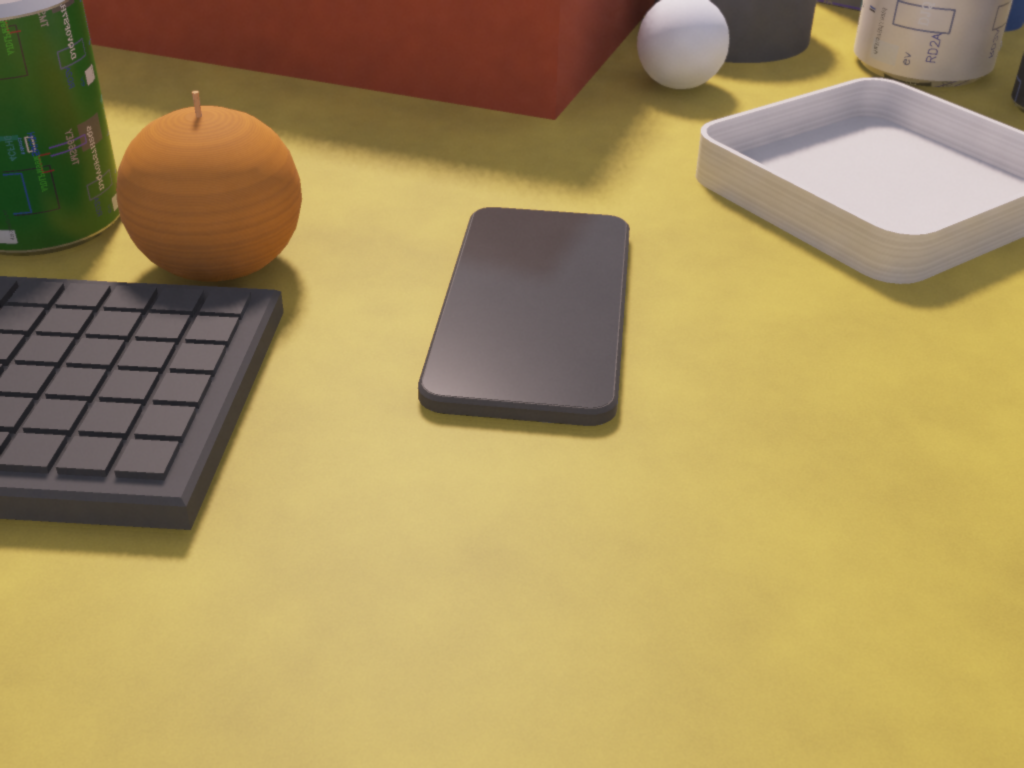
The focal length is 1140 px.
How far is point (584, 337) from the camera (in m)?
0.446
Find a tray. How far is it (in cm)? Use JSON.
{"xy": [875, 174], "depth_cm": 58.1}
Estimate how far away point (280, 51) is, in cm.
67.6
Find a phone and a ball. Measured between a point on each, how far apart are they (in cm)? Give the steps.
Phone: at (531, 319), depth ≈ 45.5 cm
Ball: at (683, 42), depth ≈ 64.2 cm
Offset in the image plane ≈ 18.9 cm
Depth offset = 64.2 - 45.5 = 18.7 cm
Straight-line distance = √(offset in the image plane² + depth offset²) = √(18.9² + 18.7²) = 26.6 cm
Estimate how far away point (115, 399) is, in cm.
39.5
